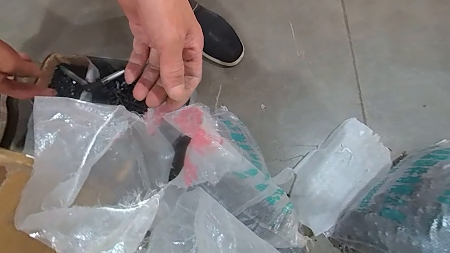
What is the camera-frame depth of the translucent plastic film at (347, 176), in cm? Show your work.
Opposite edges: (379, 135), (298, 219)
Real size across the view ≈ 23.9 cm
Size in pixels = √((379 − 298)² + (219 − 135)²) = 117 px
Focal length ≈ 270 px
Depth = focal length × real size / size in pixels = 270 × 23.9 / 117 = 55.2 cm
